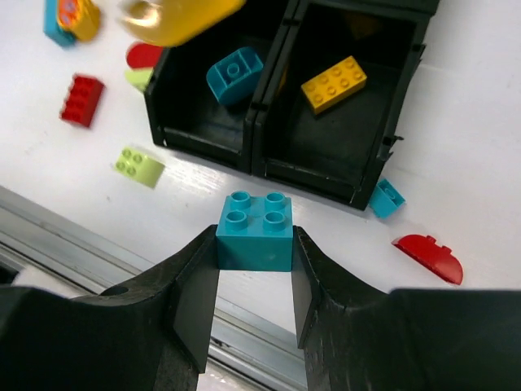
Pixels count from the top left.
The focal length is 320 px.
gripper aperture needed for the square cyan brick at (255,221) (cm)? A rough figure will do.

3 centimeters.

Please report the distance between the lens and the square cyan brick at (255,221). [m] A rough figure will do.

0.14 meters.

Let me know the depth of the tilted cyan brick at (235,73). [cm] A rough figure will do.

34 centimeters.

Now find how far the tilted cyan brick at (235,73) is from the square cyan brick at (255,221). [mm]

247 millimeters.

